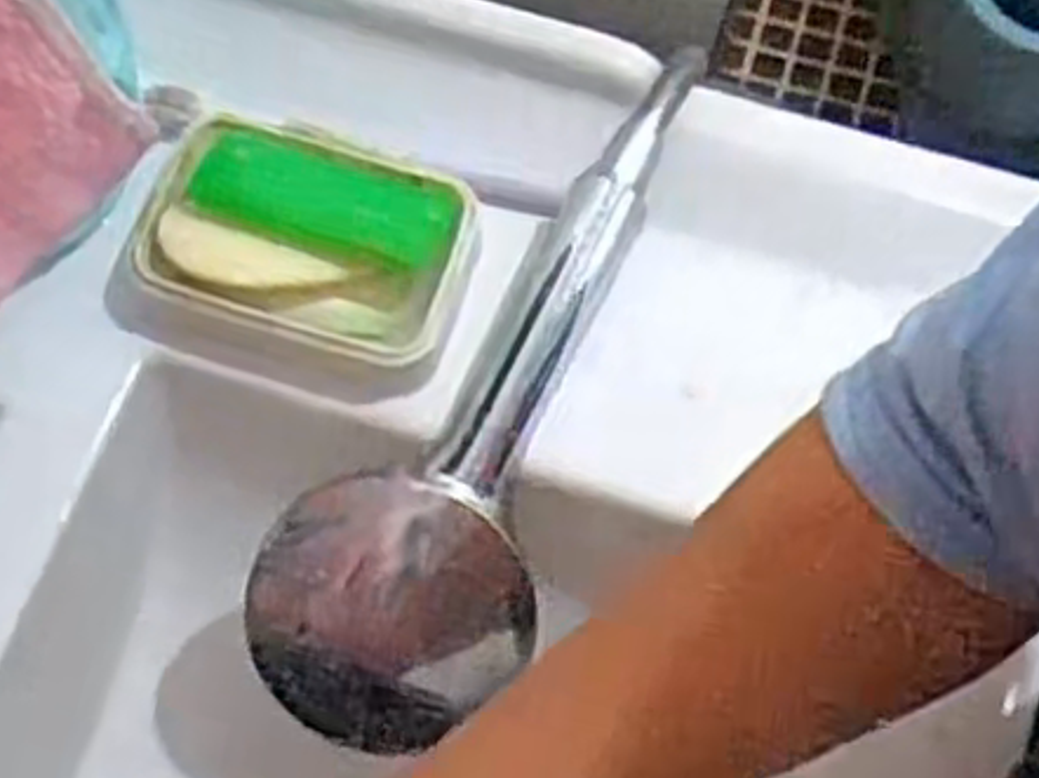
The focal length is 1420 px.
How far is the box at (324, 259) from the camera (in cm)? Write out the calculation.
Edge pixels: (154, 189), (463, 292)
Physical size ≈ 12.5 cm
Size in pixels = sqrt((463 - 154)^2 + (292 - 189)^2) = 326 px
Distance from the camera = focal length * physical size / size in pixels = 1420 * 12.5 / 326 = 54.4 cm
